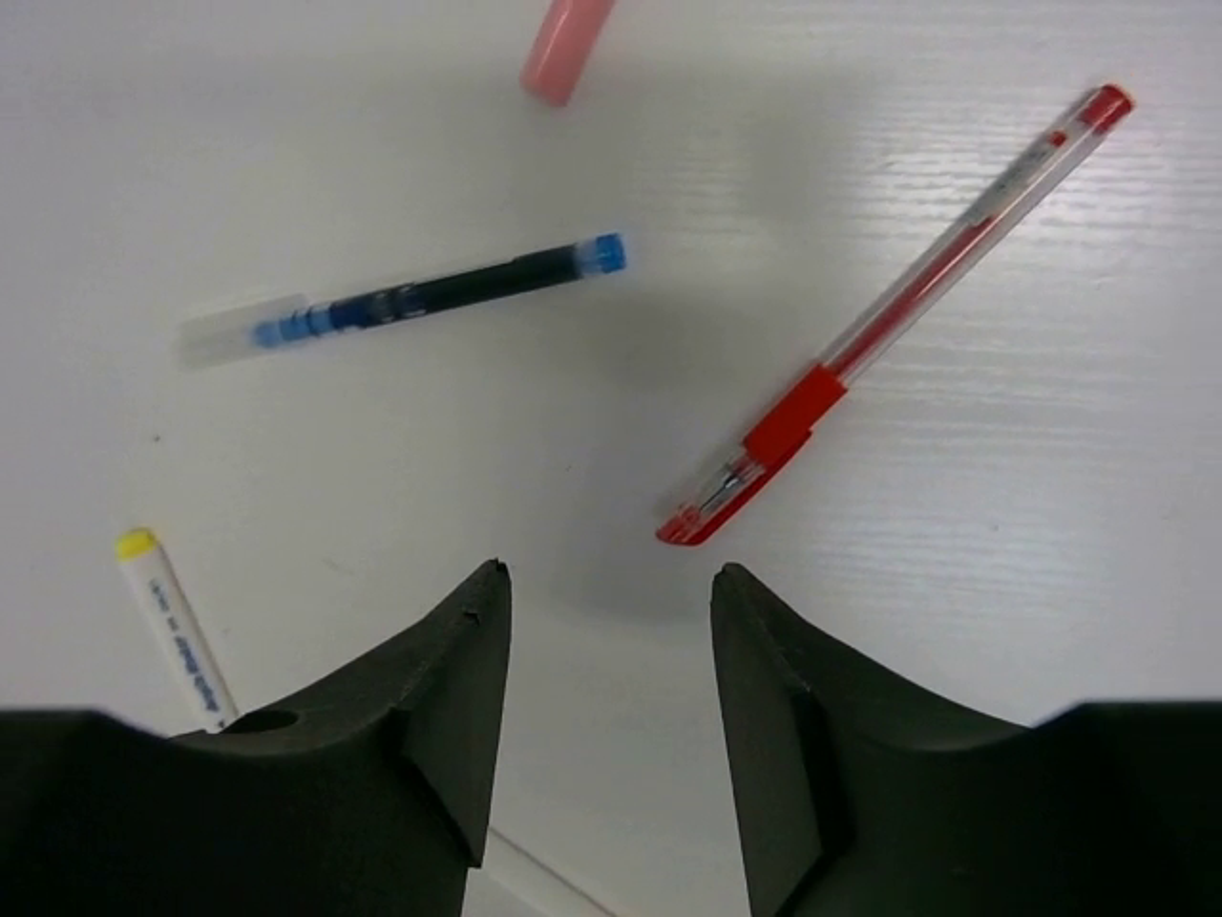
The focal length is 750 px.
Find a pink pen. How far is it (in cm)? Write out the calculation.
Pixel: (569, 29)
Endpoints: (540, 33), (587, 54)
Span in the image = sqrt((587 - 540)**2 + (54 - 33)**2) = 51 px
Actual span ~ 1.2 cm
Depth = focal length * actual span / span in the image = 750 * 1.2 / 51 = 17.6 cm
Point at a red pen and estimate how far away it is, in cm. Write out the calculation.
Pixel: (1058, 151)
Endpoints: (671, 543), (1118, 88)
Span in the image = sqrt((1118 - 671)**2 + (543 - 88)**2) = 638 px
Actual span ~ 15.0 cm
Depth = focal length * actual span / span in the image = 750 * 15.0 / 638 = 17.6 cm
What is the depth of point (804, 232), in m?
0.18
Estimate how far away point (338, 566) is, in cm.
25.0
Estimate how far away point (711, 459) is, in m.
0.21
